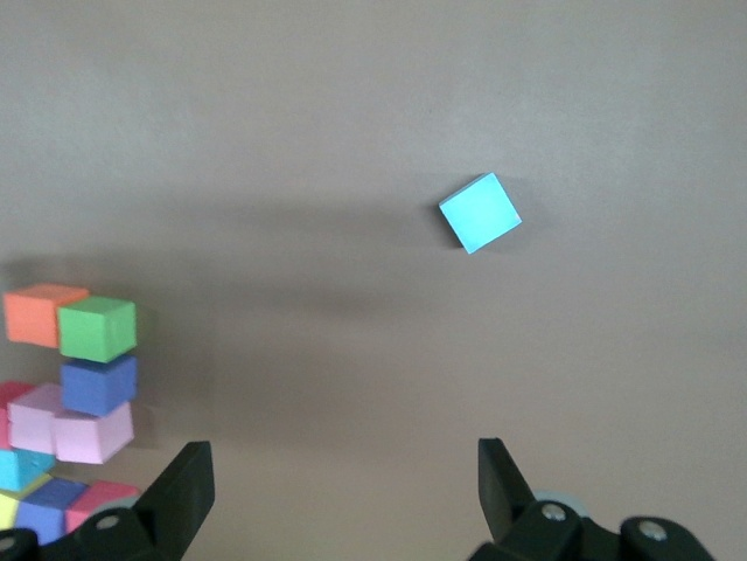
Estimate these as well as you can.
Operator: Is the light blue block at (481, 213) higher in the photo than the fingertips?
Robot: yes
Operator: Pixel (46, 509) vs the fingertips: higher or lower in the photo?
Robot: lower
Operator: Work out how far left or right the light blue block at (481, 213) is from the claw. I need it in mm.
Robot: right: 118 mm
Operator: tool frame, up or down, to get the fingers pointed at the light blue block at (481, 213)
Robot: up
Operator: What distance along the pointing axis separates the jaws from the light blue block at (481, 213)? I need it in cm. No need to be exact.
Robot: approx. 30 cm
